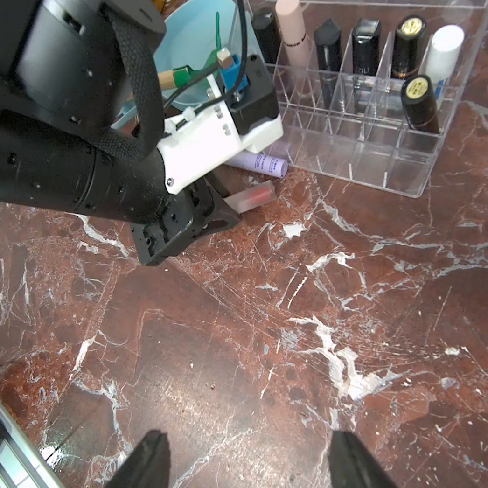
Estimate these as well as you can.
- left/right + up/down from the gripper's centerline to the white lipstick near column 444, row 49
Answer in a sentence.
- Translate 13.3 centimeters right and 11.4 centimeters up.
- Is the gap between the fingertips and the light blue bowl near column 184, row 39 smaller than 20 centimeters? Yes or no?
- no
- Along the hand's own axes, what displacement gets it to the organizer near column 416, row 190? Answer in a sentence.
- Move 14.3 centimeters right, 2.0 centimeters up and 20.6 centimeters forward.
- gripper has to go right for the gold-topped lipstick near column 407, row 45? Yes or no?
- yes
- If the hand keeps moving straight where it points, how far until the fingertips are level with the pale pink lipstick near column 292, row 24? Tell me briefly.
- Around 23.2 centimeters to go.
